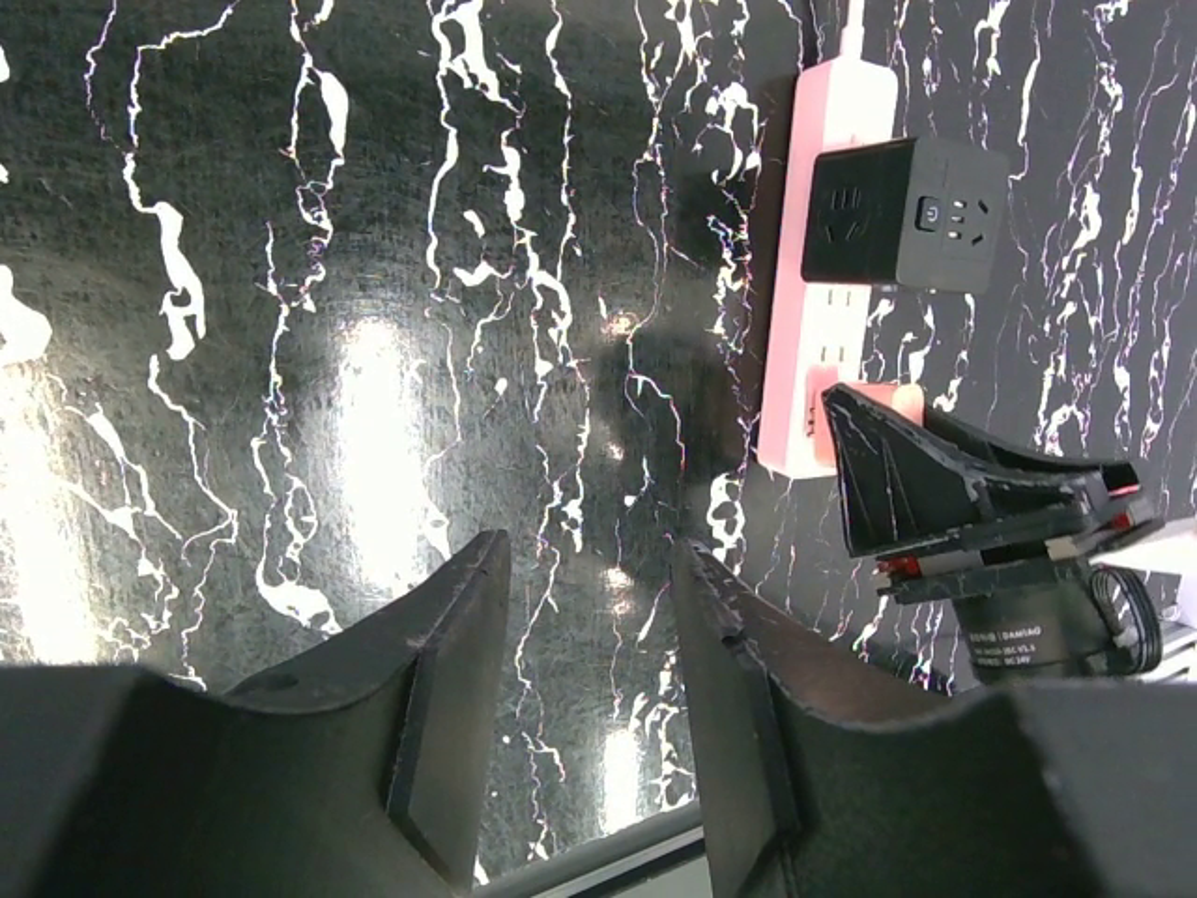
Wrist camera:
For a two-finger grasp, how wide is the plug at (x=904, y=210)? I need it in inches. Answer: ~2.2 in.
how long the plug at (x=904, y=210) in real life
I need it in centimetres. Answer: ~8.1 cm.
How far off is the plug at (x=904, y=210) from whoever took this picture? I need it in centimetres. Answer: ~29.2 cm.
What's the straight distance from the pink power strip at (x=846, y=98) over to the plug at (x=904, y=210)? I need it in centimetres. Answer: ~8.5 cm.
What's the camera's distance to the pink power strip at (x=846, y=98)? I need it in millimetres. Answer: ~341 mm.
